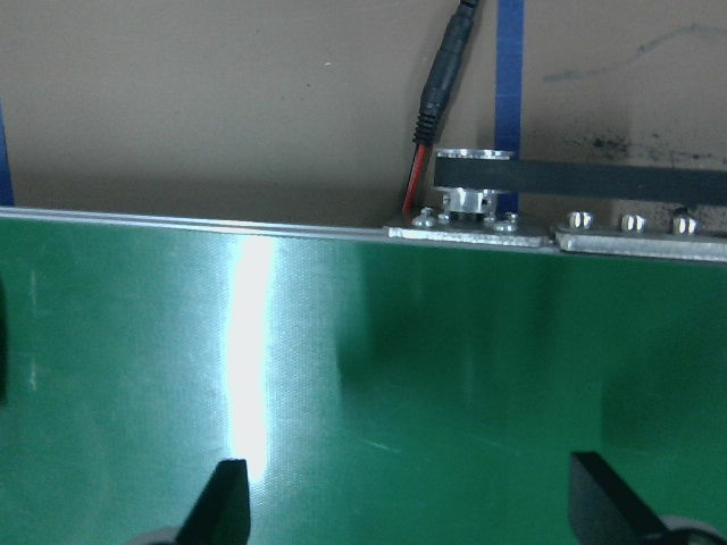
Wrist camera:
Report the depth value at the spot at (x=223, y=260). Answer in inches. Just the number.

6.7

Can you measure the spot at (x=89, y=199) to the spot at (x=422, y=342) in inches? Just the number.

7.2

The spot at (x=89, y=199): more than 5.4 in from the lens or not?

Yep

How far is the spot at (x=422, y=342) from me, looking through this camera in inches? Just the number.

6.5

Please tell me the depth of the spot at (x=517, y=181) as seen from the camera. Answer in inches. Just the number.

6.5

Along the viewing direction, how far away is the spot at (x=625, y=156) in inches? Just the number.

8.0

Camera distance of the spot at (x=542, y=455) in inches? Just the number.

6.5

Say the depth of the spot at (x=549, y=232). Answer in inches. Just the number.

6.3

